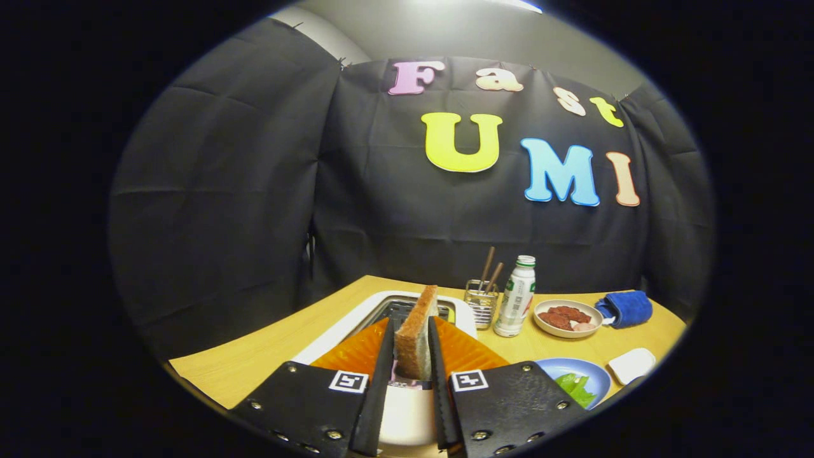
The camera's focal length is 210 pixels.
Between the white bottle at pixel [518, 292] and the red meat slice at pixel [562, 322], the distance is 19 cm.
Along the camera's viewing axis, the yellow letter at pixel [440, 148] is 73 cm out.
